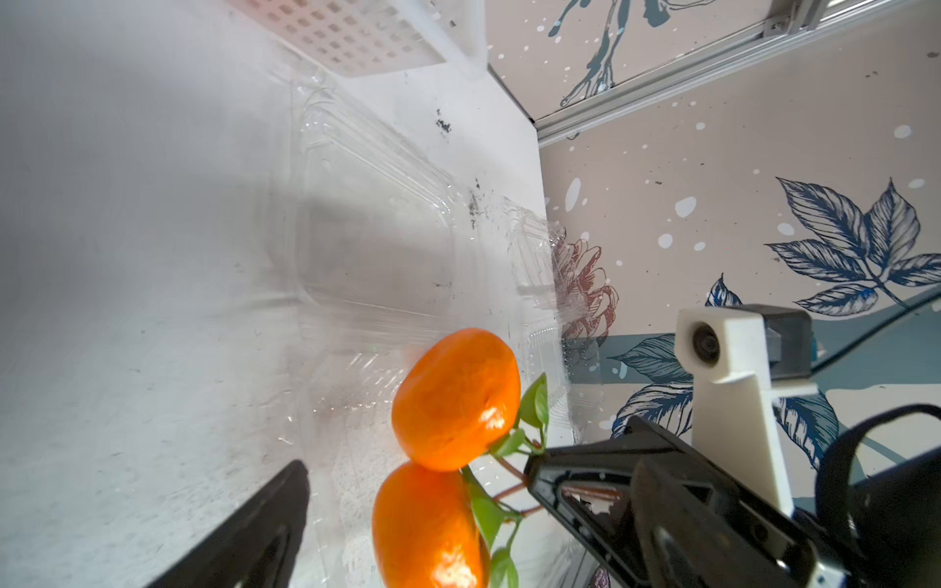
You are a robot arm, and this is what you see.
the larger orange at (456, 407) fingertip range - 4.1 centimetres
